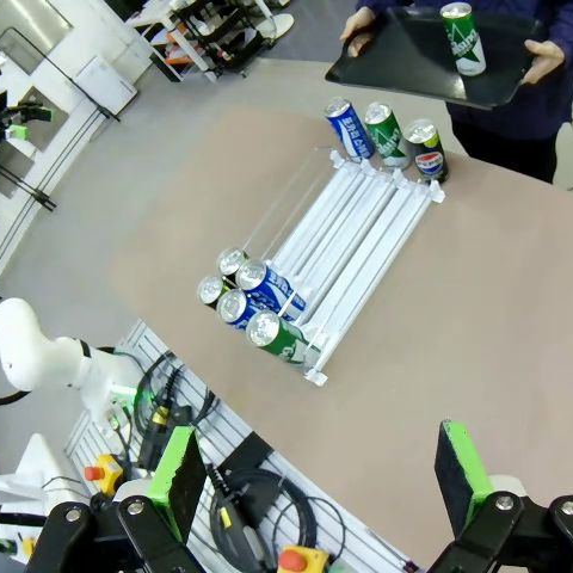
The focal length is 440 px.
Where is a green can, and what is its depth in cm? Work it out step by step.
Position in the image: (269, 331)
Endpoints: (276, 355), (291, 325)
Apparent size = √((291 - 276)² + (355 - 325)²) = 34 px
Real size ≈ 4.7 cm
Depth = focal length · real size / apparent size = 440 · 4.7 / 34 = 60.8 cm
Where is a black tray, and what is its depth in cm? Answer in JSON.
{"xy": [408, 59], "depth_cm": 68.3}
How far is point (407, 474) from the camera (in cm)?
56.0
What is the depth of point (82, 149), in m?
3.71
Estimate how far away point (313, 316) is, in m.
0.71
